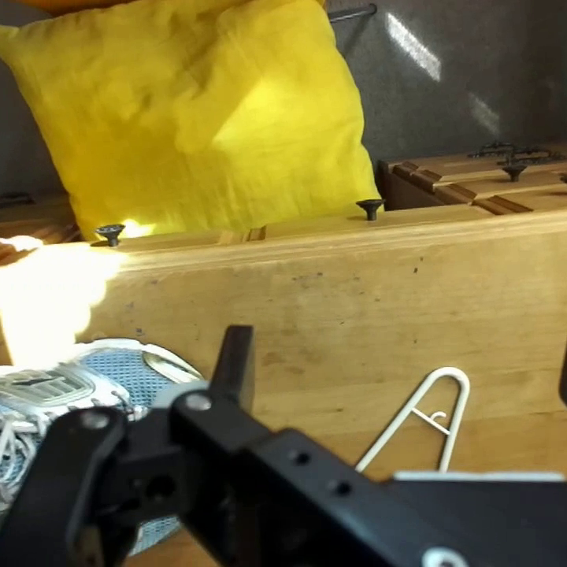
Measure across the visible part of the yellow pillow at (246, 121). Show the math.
Physical size ≈ 41.1 cm
Edges: (35, 121), (364, 121)
Size in the image = 364 - 35 = 329 px
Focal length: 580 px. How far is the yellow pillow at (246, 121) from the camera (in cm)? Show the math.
Depth = focal length * physical size / size in the image = 580 * 41.1 / 329 = 72.5 cm
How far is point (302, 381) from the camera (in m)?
0.546
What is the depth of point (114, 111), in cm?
68.4
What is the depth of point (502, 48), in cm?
120.7
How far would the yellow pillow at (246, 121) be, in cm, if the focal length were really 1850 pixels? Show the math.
Depth = focal length * physical size / size in the image = 1850 * 41.1 / 329 = 231.1 cm
